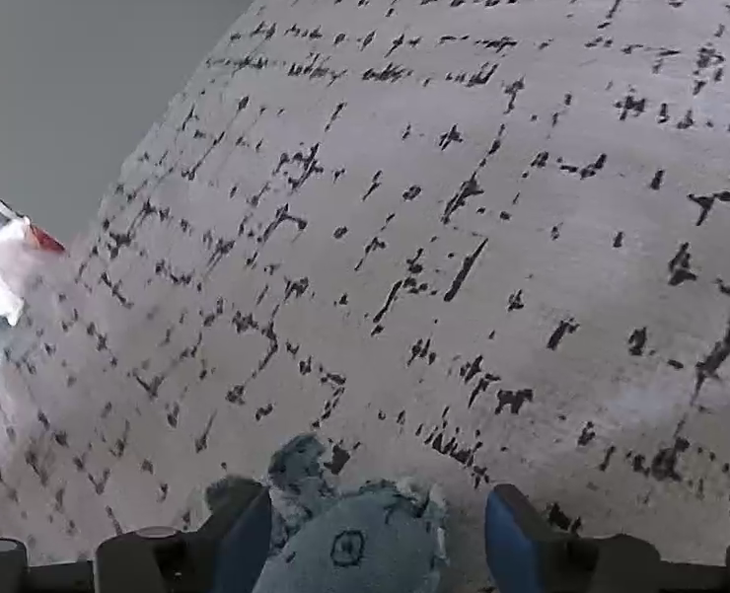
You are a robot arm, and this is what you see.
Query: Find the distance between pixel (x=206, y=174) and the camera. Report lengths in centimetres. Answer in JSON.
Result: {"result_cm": 32.9}
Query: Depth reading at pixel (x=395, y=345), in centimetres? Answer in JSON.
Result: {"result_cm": 20.6}
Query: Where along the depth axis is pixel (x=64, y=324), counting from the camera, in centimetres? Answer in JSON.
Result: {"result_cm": 34.2}
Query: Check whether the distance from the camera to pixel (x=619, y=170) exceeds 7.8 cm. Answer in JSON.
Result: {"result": true}
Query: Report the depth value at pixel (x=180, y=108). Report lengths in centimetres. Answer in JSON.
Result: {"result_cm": 38.2}
